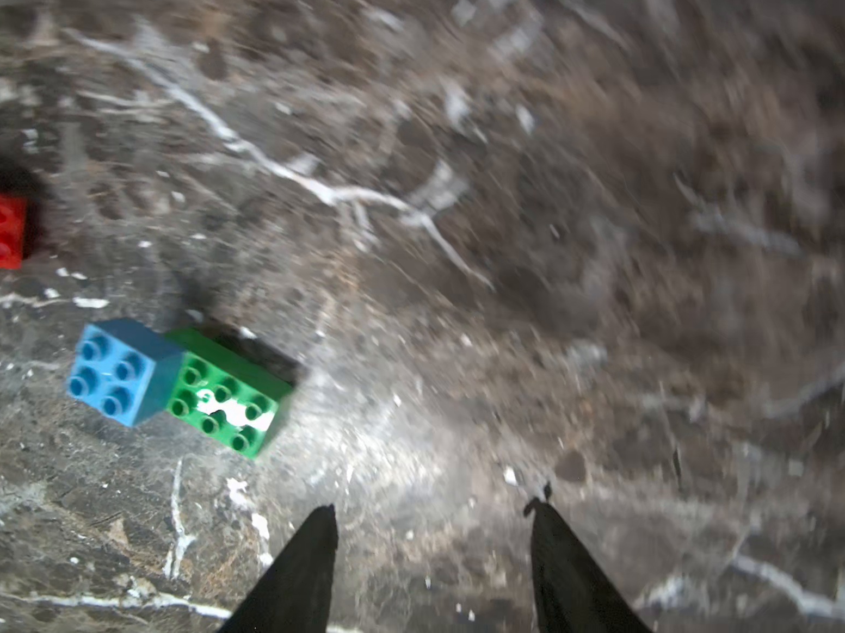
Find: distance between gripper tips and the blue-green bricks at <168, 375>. 14.0 centimetres.
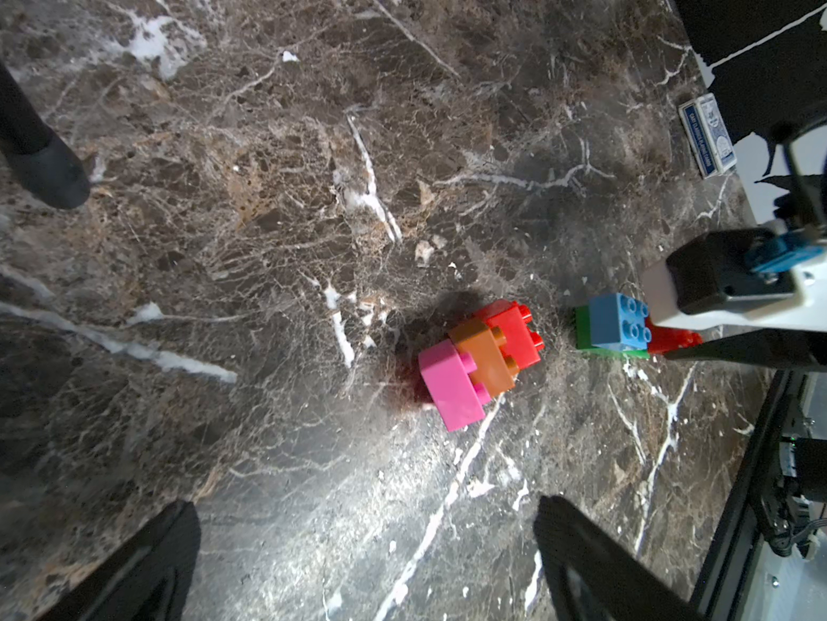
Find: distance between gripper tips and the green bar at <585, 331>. 23.4 centimetres.
